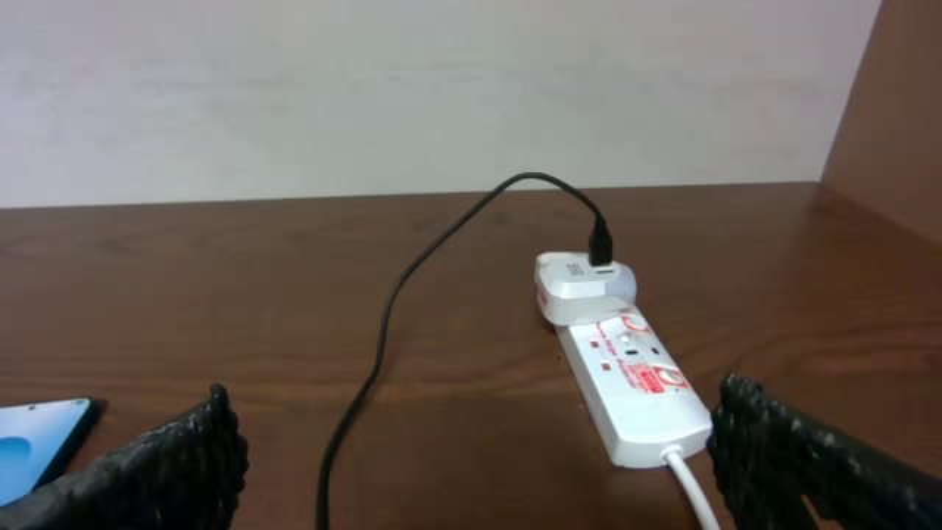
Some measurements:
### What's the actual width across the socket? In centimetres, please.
Somewhere near 6.7 cm.

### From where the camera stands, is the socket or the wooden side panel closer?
The socket sits closer.

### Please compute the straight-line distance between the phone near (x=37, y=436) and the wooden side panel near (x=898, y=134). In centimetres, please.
Approximately 82.8 cm.

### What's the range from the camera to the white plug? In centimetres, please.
Approximately 33.5 cm.

